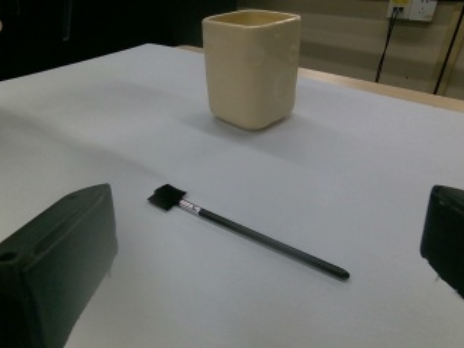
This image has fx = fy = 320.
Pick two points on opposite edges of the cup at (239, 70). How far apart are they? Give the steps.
Physical size ~ 9.7 cm
Edges: (206, 70), (296, 70)
Apparent size = 296 - 206 = 90 px
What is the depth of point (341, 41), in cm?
147.8
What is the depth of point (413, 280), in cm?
19.2
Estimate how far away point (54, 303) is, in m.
0.06
